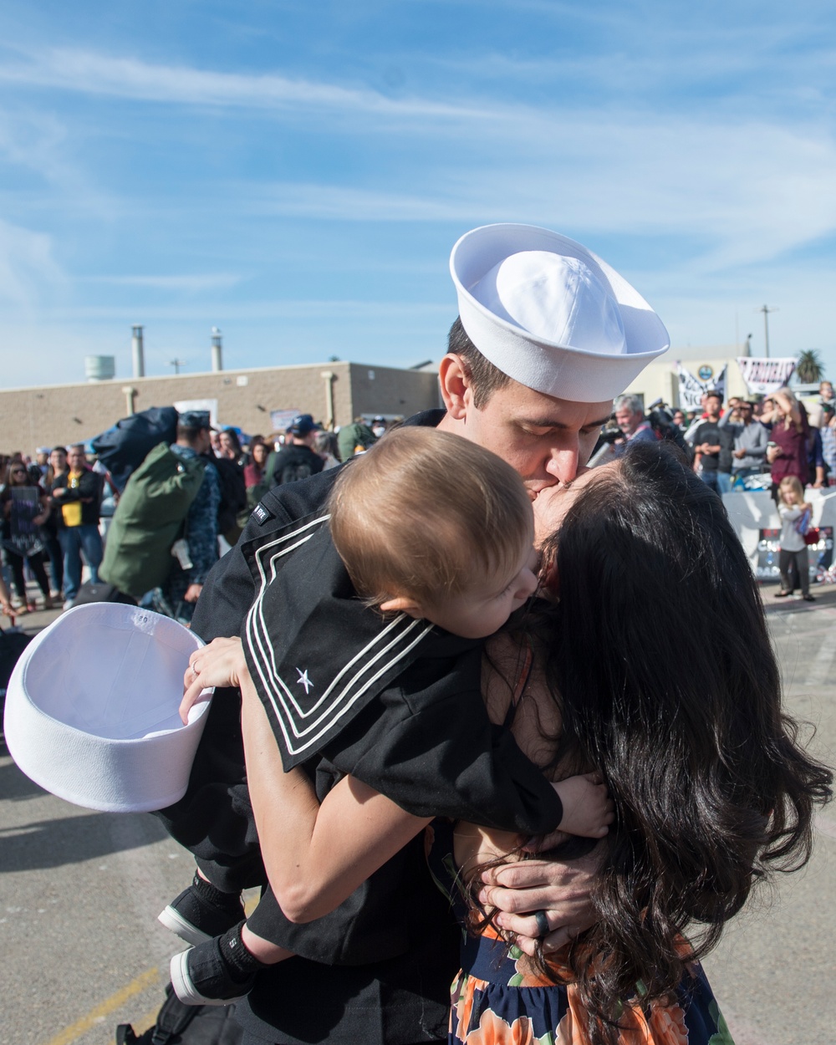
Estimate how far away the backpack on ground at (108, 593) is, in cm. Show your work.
Edges: (72, 602), (137, 602)
Actual span ≈ 39.3 cm
Span in pixels = 137 − 72 = 65 px
Focal length ≈ 890 px
Depth = focal length × actual span / span in pixels = 890 × 39.3 / 65 = 538.1 cm
